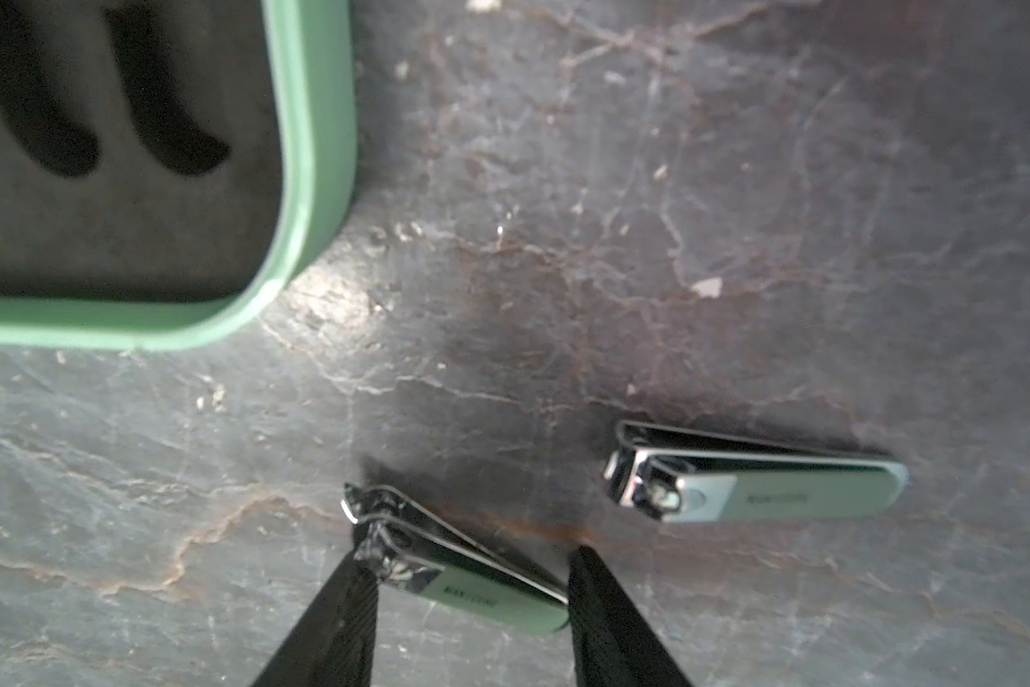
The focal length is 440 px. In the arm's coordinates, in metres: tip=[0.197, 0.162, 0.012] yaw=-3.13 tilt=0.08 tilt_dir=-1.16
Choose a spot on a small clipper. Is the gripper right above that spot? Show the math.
Small clipper: pixel (684, 475)
Spot straight below the gripper: (476, 581)
Offset right in the image ~ 0.035 m
Offset up in the image ~ 0.034 m
Image right, in the arm's axes = (cos(yaw), sin(yaw)) = (cos(-3.13), sin(-3.13)) = (-1.000, -0.012)
Image up, in the arm's axes = (-sin(yaw), cos(yaw)) = (0.012, -1.000)
Move = offset right * image right + offset up * image up = 0.035 * (-1.000, -0.012) + 0.034 * (0.012, -1.000) = (-0.035, -0.034) m
Goal = tip + move = (0.197, 0.162) + (-0.035, -0.034) = (0.162, 0.128) m
Distance to move = sqrt((-0.035)**2 + (-0.034)**2) = 0.049 m
Lined up (within 0.02 m)? 0.049 >= 0.02, so no
